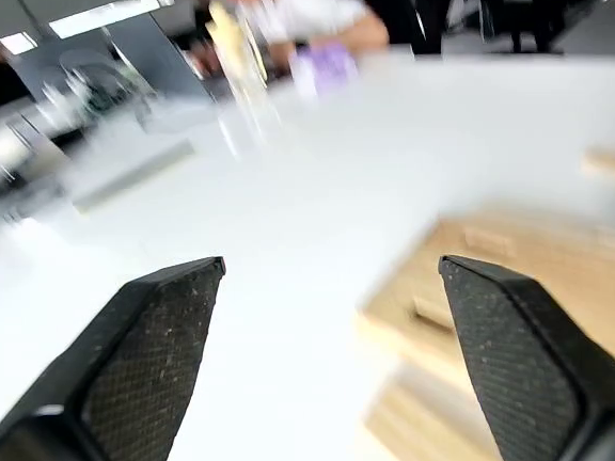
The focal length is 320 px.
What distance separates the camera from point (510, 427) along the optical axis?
6.2 centimetres

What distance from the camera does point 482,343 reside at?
2.87 inches

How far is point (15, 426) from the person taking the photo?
0.043 meters

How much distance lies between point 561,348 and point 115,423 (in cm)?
7.6

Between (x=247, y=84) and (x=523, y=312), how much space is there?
2.714 feet

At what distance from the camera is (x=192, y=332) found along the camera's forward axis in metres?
0.081

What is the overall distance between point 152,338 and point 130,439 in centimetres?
1.7

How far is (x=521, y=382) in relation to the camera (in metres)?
0.059

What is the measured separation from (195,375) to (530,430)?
0.073 m

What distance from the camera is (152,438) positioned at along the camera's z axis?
61mm

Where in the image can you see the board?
(579, 276)

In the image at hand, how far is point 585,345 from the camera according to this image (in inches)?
2.09

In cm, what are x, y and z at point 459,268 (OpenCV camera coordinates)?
(4.2, 1.0, 8.6)

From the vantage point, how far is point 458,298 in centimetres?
8.6

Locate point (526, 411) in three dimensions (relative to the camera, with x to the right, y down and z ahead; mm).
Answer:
(41, 34, 58)
